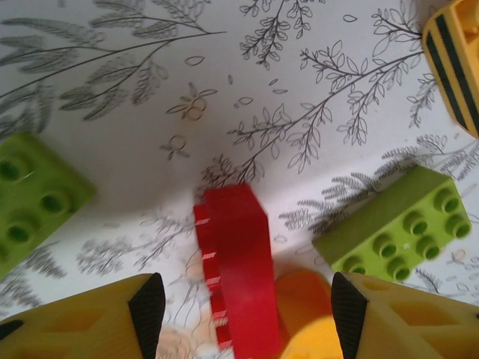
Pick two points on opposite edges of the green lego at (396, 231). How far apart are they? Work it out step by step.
True size ≈ 3.5 cm
Edges: (373, 199), (419, 263)
Size in pixels = sqrt((419 - 373)^2 + (263 - 199)^2) = 79 px
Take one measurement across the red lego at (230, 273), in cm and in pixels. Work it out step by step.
True size ≈ 2.4 cm
Edges: (205, 278), (272, 267)
Size in pixels = sqrt((272 - 205)^2 + (278 - 267)^2) = 68 px
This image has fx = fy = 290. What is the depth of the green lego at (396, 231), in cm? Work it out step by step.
Depth = focal length * true size / size in pixels = 290 * 3.5 / 79 = 12.8 cm
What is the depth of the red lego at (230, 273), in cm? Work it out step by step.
Depth = focal length * true size / size in pixels = 290 * 2.4 / 68 = 10.2 cm
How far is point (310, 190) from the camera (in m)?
0.131
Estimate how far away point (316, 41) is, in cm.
11.0
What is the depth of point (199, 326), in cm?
14.4
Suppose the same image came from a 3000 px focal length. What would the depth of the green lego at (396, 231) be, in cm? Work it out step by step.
Depth = focal length * true size / size in pixels = 3000 * 3.5 / 79 = 132.9 cm
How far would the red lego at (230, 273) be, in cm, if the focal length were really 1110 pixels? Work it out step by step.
Depth = focal length * true size / size in pixels = 1110 * 2.4 / 68 = 39.2 cm
